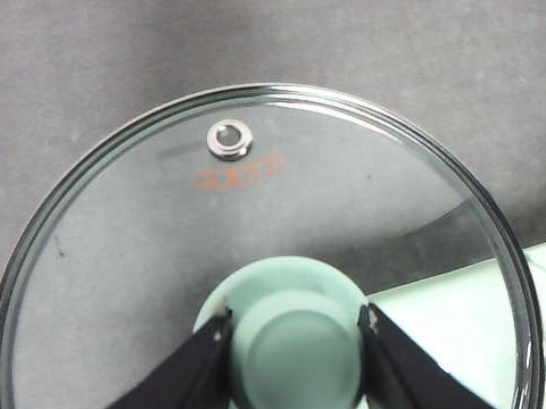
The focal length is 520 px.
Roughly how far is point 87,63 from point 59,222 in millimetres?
277

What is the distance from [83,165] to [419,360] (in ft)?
0.393

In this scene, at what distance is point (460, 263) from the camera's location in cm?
39.0

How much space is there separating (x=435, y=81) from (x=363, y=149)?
0.279 feet

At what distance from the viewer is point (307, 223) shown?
15.35 inches

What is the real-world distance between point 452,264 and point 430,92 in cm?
14.0

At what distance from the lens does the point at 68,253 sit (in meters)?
0.375

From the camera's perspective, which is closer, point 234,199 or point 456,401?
point 456,401

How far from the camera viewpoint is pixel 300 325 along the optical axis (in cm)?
10.4

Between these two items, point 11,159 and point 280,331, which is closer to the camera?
point 280,331

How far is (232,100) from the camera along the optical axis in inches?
7.08

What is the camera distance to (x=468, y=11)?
43.2 centimetres

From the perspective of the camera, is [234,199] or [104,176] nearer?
[104,176]

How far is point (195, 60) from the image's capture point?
0.409 m

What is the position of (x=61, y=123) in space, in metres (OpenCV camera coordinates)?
(-0.156, -0.061, 0.393)

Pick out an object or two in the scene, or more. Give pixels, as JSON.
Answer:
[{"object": "glass lid", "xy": [131, 268]}]

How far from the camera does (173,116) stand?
17.5 centimetres

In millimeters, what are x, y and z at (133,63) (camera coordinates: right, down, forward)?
(-107, -110, 405)
